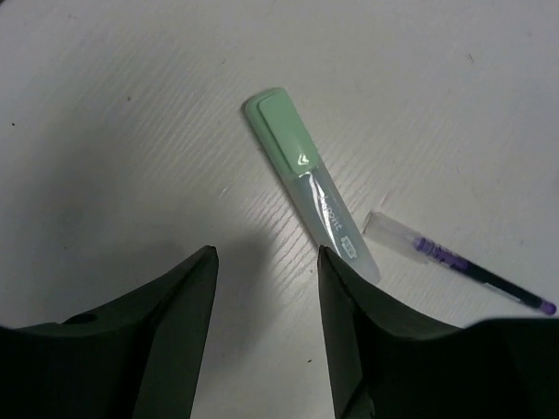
> So is the table seen at (97, 128) further from the camera than 5 inches, would you say?
Yes.
> distance the table seen at (97, 128) and the thin pen seen at (461, 266)
Report lengths in inches. Answer in a sentence.
Going straight from the table seen at (97, 128) to the thin pen seen at (461, 266) covers 8.4 inches.
> From the camera's point of view, which is nearer: the thin pen seen at (461, 266) or the mint green marker seen at (304, 187)? Answer in a sentence.
Between the thin pen seen at (461, 266) and the mint green marker seen at (304, 187), the one that comes first in depth is the mint green marker.
> What's the distance from my viewpoint to pixel (302, 263) in inches? Tell me briefly.
Pixel (302, 263) has a depth from the camera of 7.8 inches.
> Estimate how far from the lens pixel (226, 51) is. Report lengths in inches. Tell me briefly.
Pixel (226, 51) lies at roughly 7.4 inches from the camera.
> Depth reading at pixel (544, 213) in inches? Tell me briefly.
The z-distance from the camera to pixel (544, 213) is 9.2 inches.
> distance from camera to pixel (283, 31) in inches? Tell me briefly.
Pixel (283, 31) has a depth from the camera of 7.6 inches.
